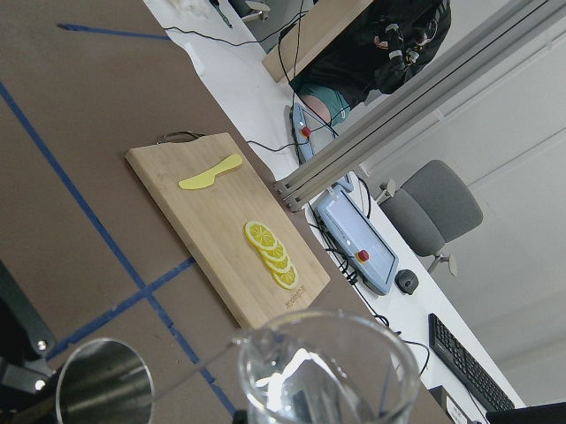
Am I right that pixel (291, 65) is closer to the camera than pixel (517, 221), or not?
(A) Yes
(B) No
A
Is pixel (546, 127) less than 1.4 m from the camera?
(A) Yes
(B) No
B
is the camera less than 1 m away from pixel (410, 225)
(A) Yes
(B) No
B
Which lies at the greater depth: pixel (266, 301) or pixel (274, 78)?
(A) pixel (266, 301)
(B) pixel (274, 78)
B
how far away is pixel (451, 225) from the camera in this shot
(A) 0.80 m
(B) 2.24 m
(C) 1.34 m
B
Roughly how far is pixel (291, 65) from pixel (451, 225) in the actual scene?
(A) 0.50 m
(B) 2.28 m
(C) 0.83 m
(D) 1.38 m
D
